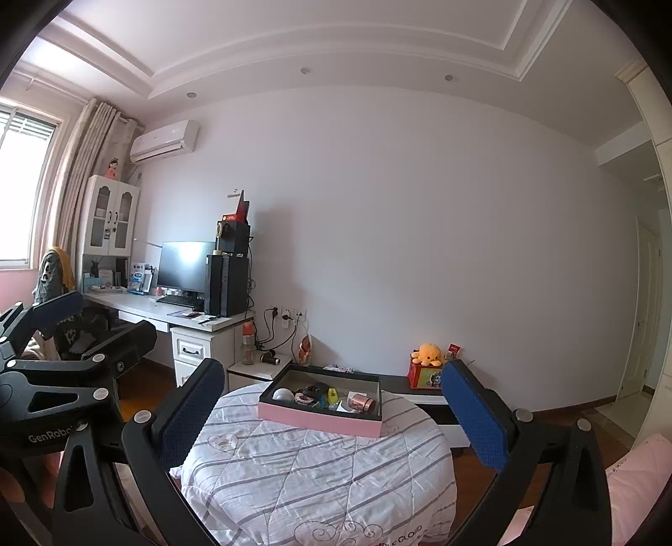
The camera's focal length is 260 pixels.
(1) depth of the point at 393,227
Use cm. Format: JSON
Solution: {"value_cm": 161.2}
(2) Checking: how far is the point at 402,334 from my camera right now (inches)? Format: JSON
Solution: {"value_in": 63.7}
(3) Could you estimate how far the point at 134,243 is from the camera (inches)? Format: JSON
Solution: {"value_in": 76.6}
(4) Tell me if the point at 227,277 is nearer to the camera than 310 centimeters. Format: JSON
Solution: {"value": true}
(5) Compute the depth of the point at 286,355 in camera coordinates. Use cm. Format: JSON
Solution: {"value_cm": 171.1}
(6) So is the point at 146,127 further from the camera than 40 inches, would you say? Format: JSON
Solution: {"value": true}
